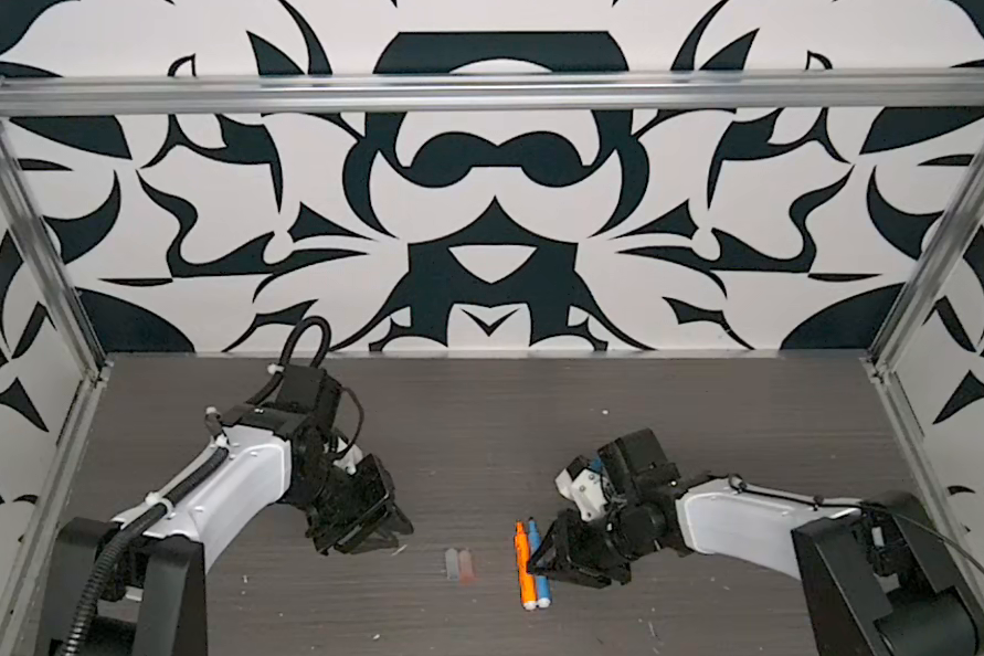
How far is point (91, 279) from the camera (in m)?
1.17
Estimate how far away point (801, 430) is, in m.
1.20
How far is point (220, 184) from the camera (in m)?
1.06
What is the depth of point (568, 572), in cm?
91.6
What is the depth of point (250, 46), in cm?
92.5
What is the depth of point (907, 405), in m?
1.24
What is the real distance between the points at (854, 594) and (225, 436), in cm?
47.3
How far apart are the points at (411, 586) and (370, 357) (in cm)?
42.0
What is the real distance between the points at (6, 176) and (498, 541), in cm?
74.3
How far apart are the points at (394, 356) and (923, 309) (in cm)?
75.5
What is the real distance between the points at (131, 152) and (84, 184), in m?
0.08
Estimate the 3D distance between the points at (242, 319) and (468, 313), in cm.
33.0
